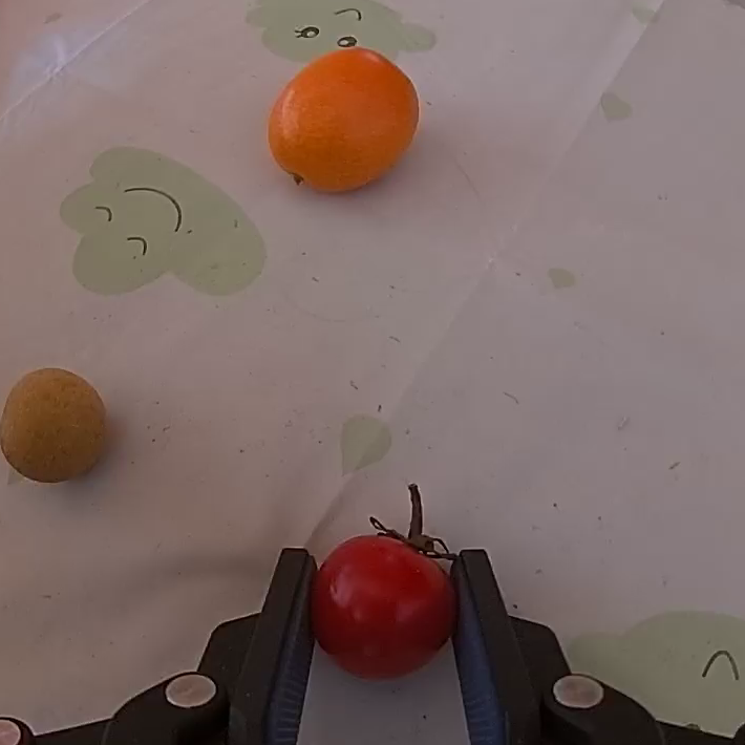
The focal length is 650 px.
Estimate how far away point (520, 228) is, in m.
0.159
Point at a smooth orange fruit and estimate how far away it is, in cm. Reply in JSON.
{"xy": [344, 120], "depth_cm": 14.4}
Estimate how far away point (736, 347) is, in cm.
14.6
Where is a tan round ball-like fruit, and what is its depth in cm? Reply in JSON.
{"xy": [51, 424], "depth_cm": 11.7}
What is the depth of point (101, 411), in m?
0.127
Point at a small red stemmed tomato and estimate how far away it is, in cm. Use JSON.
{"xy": [384, 605], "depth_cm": 10.6}
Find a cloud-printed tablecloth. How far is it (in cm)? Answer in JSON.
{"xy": [605, 293], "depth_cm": 15.2}
